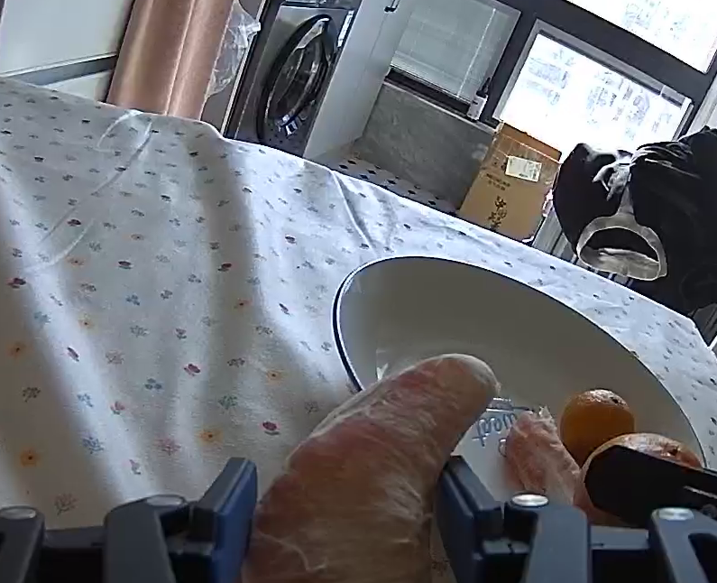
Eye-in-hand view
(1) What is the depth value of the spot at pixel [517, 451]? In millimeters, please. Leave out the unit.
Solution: 292
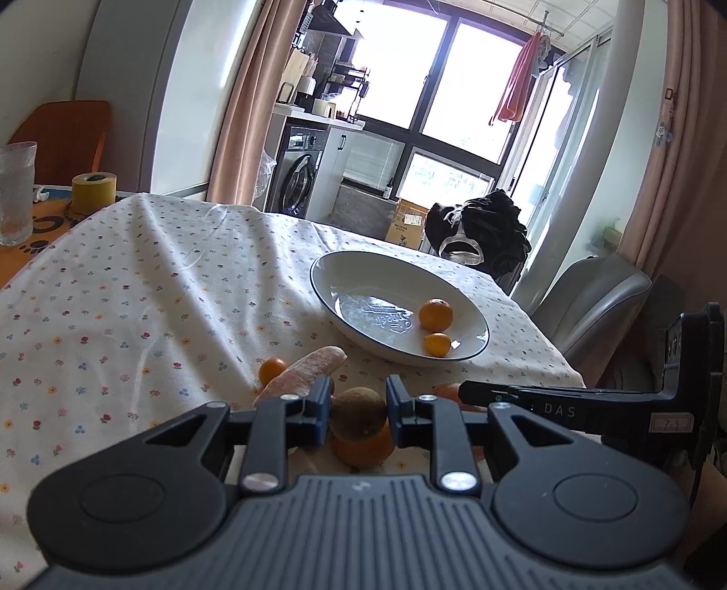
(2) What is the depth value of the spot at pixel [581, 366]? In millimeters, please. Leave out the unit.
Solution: 1084
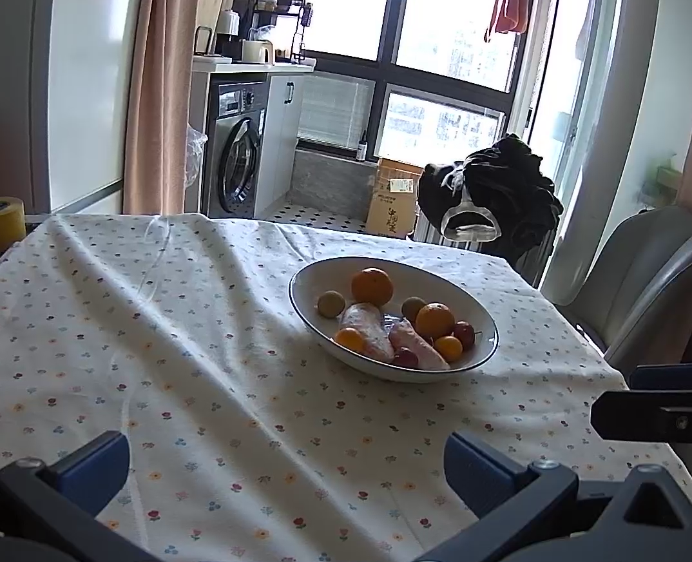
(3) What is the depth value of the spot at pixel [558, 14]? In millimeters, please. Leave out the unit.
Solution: 1932
